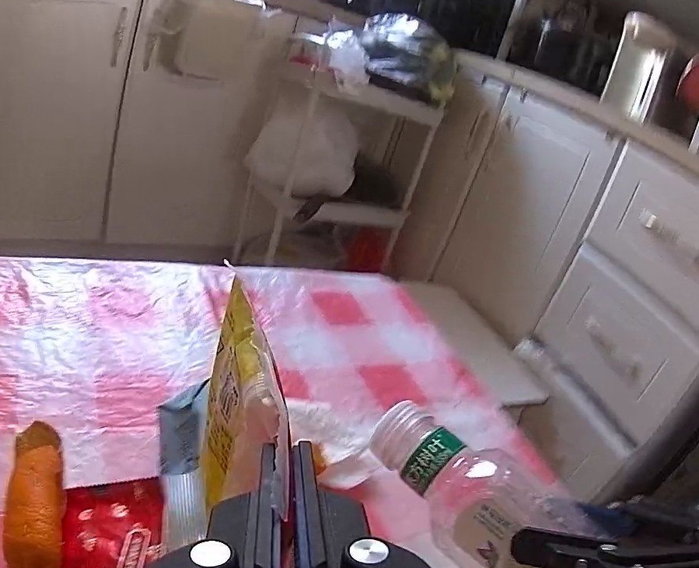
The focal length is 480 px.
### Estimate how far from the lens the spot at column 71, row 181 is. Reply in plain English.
Maybe 99.8 centimetres.

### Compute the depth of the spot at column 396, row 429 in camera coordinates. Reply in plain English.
26.2 centimetres.

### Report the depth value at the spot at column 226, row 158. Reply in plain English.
Roughly 114.1 centimetres.

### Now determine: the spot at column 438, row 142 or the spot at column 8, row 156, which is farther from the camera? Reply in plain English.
The spot at column 438, row 142 is farther.

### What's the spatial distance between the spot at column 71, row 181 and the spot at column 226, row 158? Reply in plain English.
It's about 38.8 centimetres.

